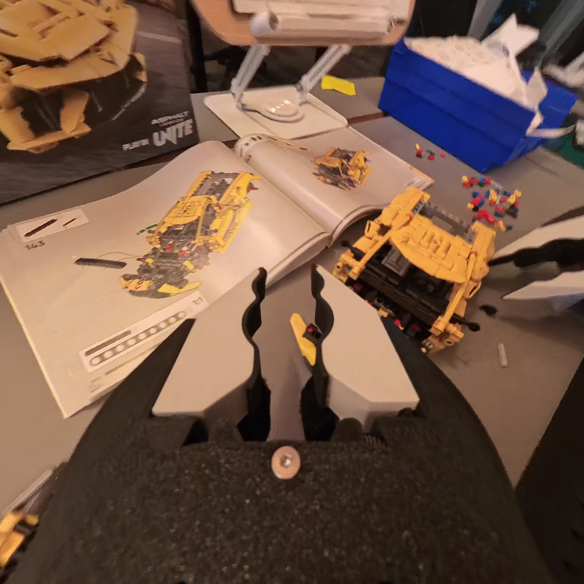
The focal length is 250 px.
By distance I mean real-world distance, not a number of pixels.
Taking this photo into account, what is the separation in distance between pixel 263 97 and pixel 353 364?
54.4 cm

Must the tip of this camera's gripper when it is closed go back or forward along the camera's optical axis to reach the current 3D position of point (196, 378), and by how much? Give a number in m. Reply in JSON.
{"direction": "back", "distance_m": 0.082}

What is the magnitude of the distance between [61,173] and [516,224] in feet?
1.949

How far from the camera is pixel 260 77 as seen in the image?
211.2cm

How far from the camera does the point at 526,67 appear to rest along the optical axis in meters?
0.794

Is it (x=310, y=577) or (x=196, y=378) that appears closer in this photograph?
(x=310, y=577)

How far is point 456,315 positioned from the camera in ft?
0.661

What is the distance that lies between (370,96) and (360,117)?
0.125 metres

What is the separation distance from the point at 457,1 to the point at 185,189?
1.528m

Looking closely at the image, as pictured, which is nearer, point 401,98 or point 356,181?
point 356,181

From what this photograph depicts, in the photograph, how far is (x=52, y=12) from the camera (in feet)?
0.635

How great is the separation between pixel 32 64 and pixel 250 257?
234mm

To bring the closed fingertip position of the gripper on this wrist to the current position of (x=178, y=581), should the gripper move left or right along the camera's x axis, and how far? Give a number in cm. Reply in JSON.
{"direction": "left", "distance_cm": 1.7}

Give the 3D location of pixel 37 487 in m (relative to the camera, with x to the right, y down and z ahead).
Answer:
(-0.145, 0.111, 0.139)

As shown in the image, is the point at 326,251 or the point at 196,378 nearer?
the point at 196,378

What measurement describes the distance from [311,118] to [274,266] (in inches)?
14.37

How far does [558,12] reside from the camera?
378.3cm

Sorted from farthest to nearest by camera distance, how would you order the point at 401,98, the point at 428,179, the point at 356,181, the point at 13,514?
the point at 401,98
the point at 428,179
the point at 356,181
the point at 13,514

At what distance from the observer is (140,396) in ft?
0.217

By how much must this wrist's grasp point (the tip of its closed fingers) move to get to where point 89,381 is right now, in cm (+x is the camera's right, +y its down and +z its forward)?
(-14.0, 7.6, 1.6)

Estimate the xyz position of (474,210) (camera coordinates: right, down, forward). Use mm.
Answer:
(277, -124, 373)

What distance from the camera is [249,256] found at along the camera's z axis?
24.1cm

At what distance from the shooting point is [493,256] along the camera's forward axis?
0.273 m

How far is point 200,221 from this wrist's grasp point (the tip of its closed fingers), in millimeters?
153

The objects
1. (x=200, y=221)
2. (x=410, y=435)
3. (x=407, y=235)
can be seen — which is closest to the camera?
(x=410, y=435)

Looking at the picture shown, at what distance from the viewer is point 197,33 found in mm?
1423

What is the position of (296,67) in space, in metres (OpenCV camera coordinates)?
(0.046, -2.172, 2.366)
